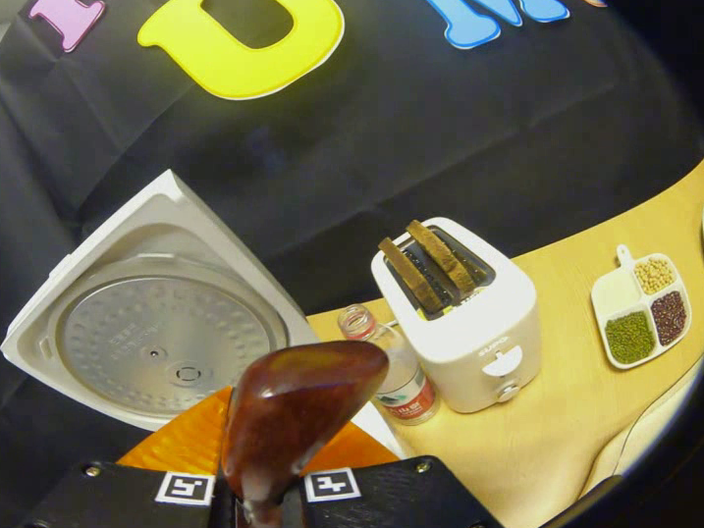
Work out whether the small bottle @ 400,378 or the surface at 245,266 is the more distant one. Tell me briefly. The small bottle @ 400,378 lies farther out.
Report the depth value at the white toaster @ 463,319. In centimeters, please. Tell me briefly. Looks like 26.5cm.
What distance is the surface at 519,203 from the camera at? In centimeters, please. Tell me briefly. 51.9cm.
